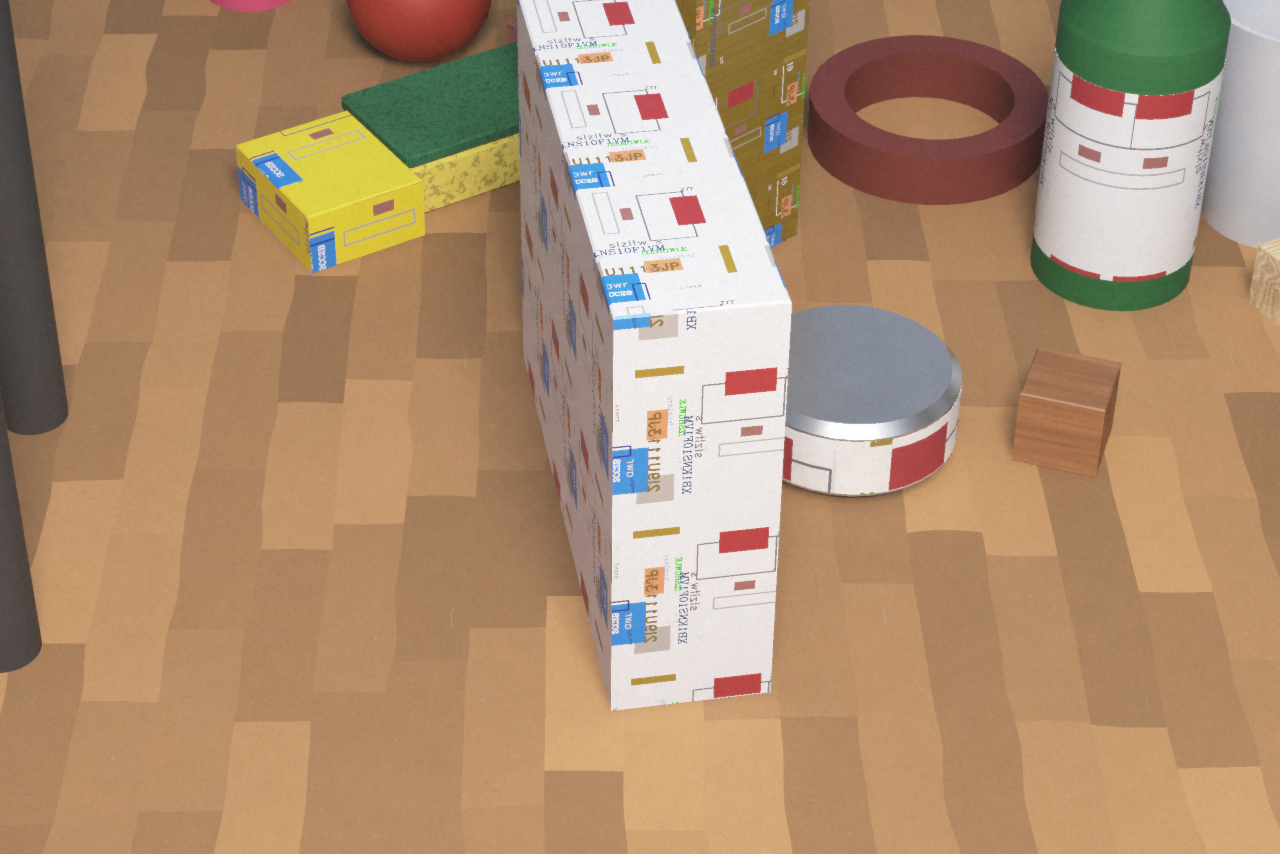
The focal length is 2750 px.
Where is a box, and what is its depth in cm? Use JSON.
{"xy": [651, 349], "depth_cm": 85.2}
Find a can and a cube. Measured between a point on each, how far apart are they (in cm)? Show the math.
Can: pixel (867, 402), depth: about 102.8 cm
Cube: pixel (1066, 411), depth: about 103.5 cm
Offset across the image: about 7.6 cm
Depth offset = 103.5 - 102.8 = 0.7 cm
Total distance = sqrt(offset across the image^2 + depth offset^2) = sqrt(7.6^2 + 0.7^2) = 7.6 cm
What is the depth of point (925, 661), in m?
0.967
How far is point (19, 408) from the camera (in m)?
1.055
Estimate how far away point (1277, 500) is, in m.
1.040
